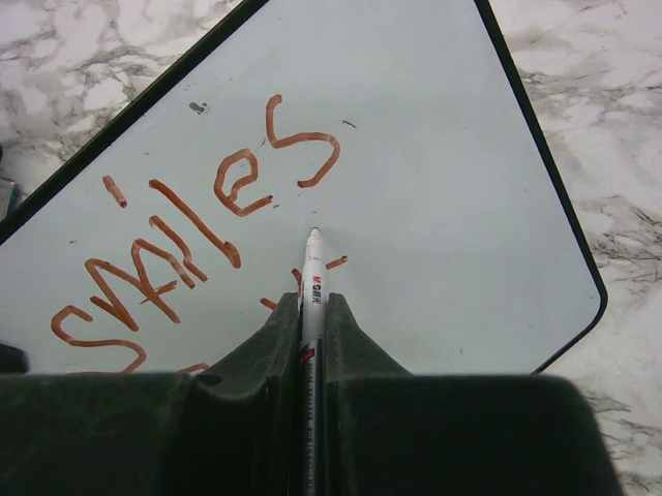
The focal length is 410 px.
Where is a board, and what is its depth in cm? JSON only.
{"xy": [373, 123], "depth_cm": 18.0}
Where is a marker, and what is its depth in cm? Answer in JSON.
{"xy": [316, 302], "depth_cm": 12.9}
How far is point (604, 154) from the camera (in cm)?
33.7
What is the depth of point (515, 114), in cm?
20.3
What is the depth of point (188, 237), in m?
0.18
